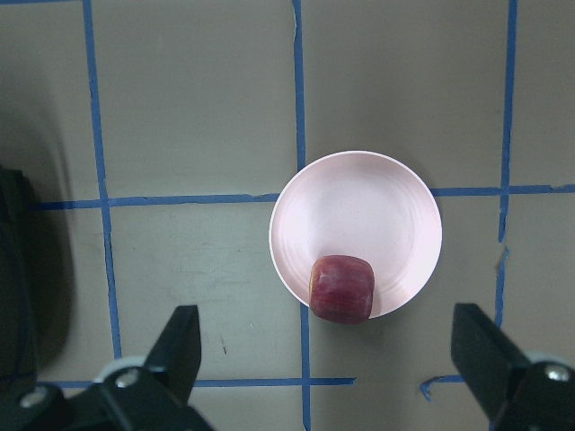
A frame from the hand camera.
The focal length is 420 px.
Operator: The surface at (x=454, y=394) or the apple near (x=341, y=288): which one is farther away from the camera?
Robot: surface at (x=454, y=394)
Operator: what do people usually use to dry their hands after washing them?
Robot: a towel
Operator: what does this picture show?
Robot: it's a view from above, past black gripper fingers, of a dark red object on a pale plate over a blue-taped grey surface.
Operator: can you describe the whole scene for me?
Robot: a pale pinkish plate with a dark red, rounded object on it sits on a grey surface marked with a grid of blue tape. black gripper fingers poke in at the bottom corners, and there's something dark along the left edge. some of the tape on the right is broken or peeling.
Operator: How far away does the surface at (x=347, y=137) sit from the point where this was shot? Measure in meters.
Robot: 0.486
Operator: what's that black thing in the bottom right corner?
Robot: a gripper finger
